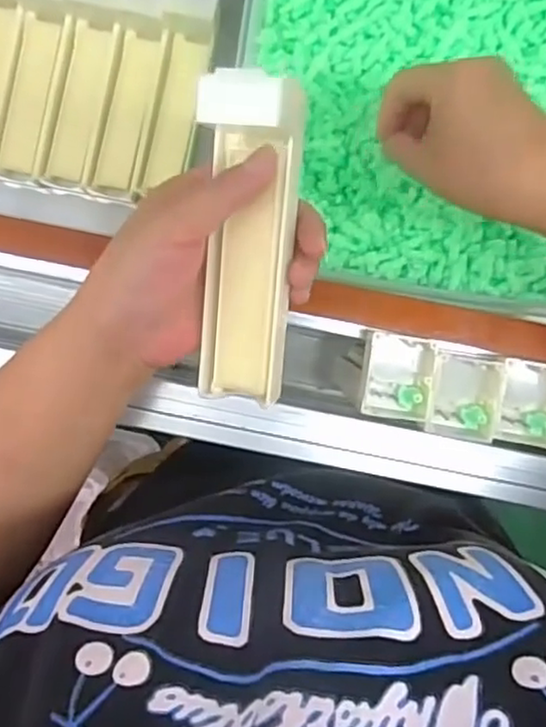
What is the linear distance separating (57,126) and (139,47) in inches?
3.27

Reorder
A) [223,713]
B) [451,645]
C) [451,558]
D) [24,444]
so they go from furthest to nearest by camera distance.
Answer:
[24,444], [451,558], [451,645], [223,713]

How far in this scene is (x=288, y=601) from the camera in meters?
0.244

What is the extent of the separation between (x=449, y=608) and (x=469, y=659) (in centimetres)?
1.9

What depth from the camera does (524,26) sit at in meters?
0.426

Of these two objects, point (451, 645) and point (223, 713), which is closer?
point (223, 713)

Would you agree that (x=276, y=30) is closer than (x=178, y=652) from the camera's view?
No

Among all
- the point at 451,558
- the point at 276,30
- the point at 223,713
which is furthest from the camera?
the point at 276,30

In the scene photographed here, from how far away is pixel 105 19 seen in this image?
1.523ft

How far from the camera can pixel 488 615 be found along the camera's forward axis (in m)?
0.244

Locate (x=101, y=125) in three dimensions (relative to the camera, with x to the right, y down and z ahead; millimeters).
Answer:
(-124, -173, 472)

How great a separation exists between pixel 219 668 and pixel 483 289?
27.5 centimetres

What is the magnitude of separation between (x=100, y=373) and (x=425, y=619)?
0.164 m

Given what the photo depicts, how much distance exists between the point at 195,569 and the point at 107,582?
3.3 centimetres

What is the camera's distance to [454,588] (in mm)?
254

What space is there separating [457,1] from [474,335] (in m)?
0.230

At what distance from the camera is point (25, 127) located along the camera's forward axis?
1.537 feet

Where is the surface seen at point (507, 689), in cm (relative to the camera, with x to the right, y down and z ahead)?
(7.4, 10.3, 22.2)

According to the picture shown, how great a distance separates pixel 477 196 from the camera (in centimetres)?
31.5

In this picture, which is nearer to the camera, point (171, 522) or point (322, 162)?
point (171, 522)

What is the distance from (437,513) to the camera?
0.340 m

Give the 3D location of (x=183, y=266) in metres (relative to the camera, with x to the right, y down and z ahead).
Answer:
(-0.038, -0.042, 0.283)

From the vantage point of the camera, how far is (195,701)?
8.49 inches
